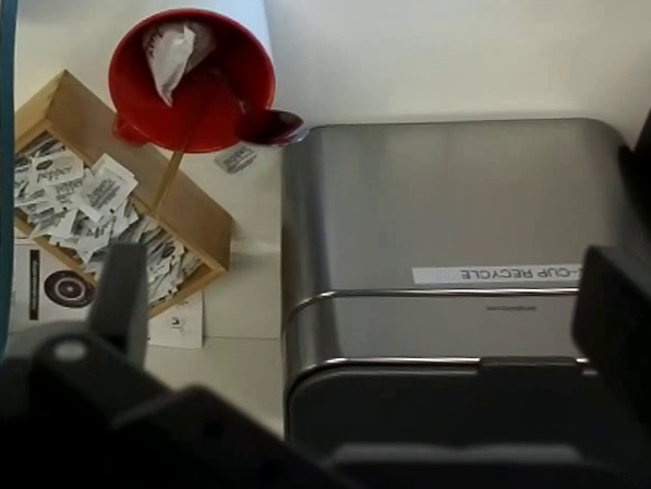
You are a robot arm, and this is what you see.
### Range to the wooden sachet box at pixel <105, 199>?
51.6 cm

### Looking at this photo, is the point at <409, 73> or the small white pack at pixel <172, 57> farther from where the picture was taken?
the point at <409, 73>

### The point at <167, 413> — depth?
9.4 cm

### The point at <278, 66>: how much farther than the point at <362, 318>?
9.9 cm

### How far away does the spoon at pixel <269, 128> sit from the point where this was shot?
42.3 cm

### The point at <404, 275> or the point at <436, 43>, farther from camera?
the point at <436, 43>

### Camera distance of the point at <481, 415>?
43.3 cm

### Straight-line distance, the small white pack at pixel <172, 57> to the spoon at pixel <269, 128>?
6.5 cm

